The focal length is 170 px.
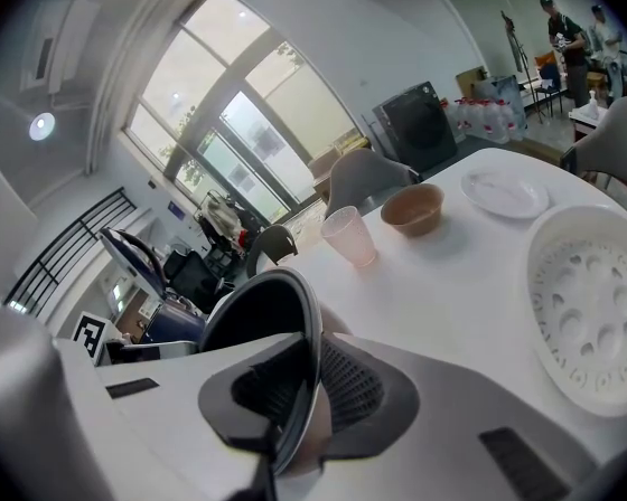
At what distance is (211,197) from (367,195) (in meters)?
3.482

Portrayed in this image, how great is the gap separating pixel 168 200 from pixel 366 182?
4812 mm

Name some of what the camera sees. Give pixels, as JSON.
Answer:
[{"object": "pot", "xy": [259, 309]}, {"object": "white perforated steamer tray", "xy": [595, 298]}]

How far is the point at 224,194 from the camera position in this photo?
3518 mm

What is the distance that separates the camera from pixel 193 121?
8.202ft

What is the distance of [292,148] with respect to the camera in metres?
2.875

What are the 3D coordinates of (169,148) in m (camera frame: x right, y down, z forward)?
(-3.332, -2.405, 2.895)

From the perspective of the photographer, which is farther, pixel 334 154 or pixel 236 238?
pixel 236 238

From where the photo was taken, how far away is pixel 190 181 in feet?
11.372

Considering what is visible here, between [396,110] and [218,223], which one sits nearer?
[396,110]

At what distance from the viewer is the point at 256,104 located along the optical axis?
240.3 cm

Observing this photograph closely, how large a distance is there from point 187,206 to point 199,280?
315.9 cm

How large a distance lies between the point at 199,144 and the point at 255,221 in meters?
2.111

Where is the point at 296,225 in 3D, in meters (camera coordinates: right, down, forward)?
(-0.347, -0.506, 3.379)

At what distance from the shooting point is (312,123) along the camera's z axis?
2.586 m

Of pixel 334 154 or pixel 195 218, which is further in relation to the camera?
pixel 195 218

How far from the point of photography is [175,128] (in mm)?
2608

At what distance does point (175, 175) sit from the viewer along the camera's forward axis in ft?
10.844
